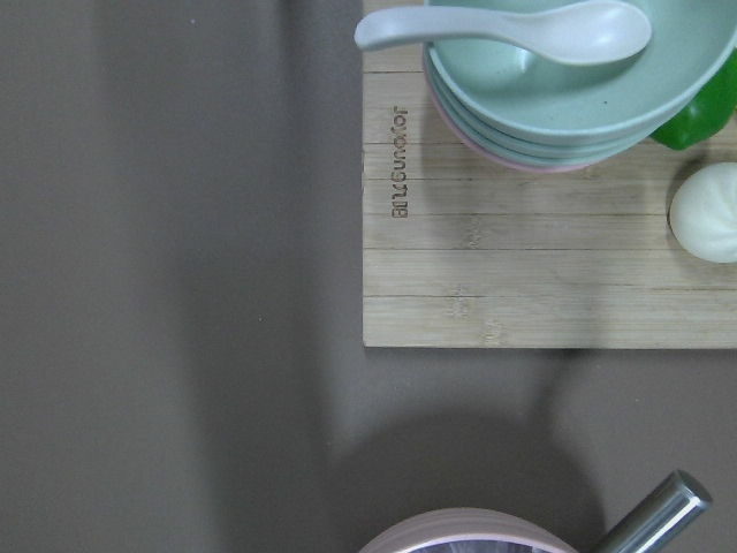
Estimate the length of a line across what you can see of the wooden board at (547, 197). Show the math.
Real size ≈ 19.4 cm
Edge pixels: (364, 196), (669, 198)
Apparent size = sqrt((669 - 364)^2 + (198 - 196)^2) = 305 px
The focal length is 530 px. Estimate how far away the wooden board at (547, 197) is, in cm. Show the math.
Depth = focal length * real size / apparent size = 530 * 19.4 / 305 = 33.7 cm
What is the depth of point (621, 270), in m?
0.342
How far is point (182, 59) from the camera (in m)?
0.357
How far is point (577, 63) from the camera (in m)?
0.266
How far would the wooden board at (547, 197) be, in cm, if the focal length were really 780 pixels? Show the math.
Depth = focal length * real size / apparent size = 780 * 19.4 / 305 = 49.6 cm
